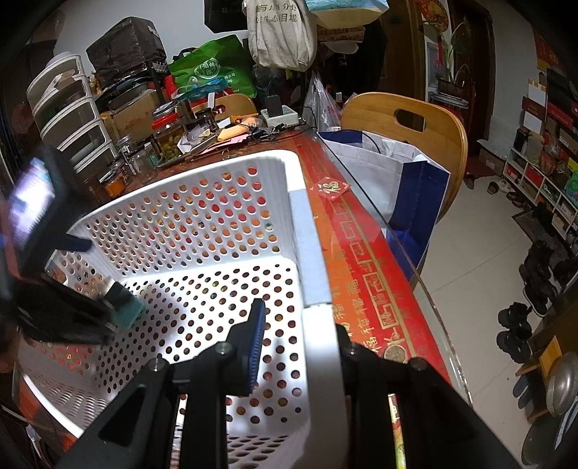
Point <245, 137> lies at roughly 528 mm from the camera.
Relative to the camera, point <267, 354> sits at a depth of 166 mm.
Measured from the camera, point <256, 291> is 210 mm away.
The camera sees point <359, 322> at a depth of 196 mm.
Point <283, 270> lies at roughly 220 mm from the camera.
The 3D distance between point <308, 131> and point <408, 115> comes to 1076 mm.
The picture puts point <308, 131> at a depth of 558 mm.
